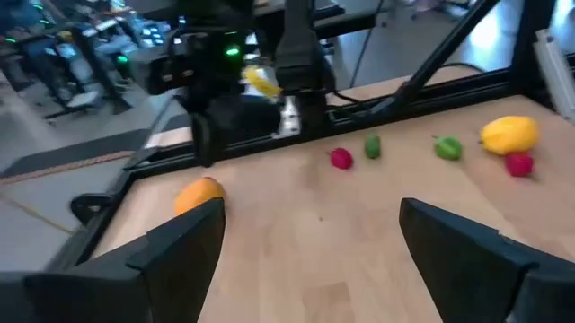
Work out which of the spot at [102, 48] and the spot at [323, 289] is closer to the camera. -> The spot at [323, 289]
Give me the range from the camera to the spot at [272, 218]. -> 39.9 centimeters
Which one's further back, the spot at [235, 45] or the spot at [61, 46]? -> The spot at [61, 46]
